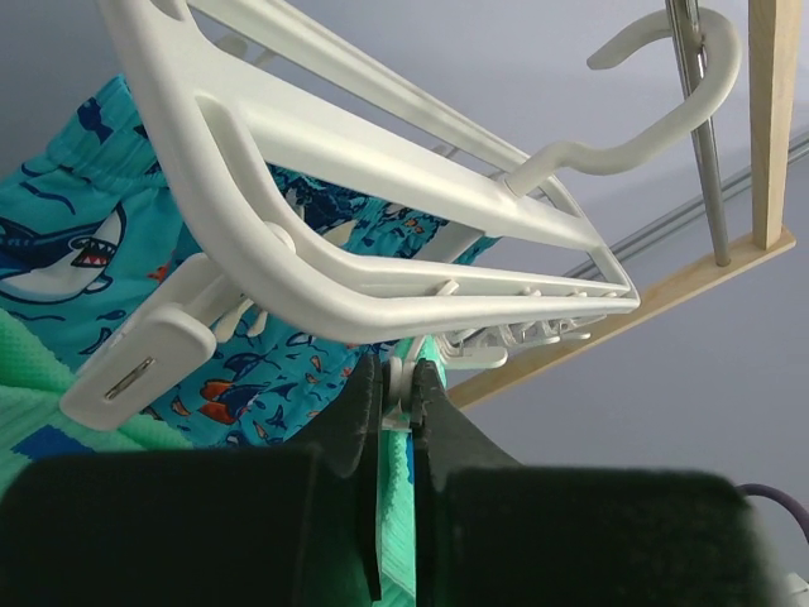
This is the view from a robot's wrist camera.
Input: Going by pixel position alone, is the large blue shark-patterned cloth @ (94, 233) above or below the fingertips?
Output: above
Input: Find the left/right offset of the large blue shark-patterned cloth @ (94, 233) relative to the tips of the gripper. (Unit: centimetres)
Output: 12.6 left
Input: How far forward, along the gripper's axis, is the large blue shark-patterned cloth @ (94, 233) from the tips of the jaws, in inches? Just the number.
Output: 2.7
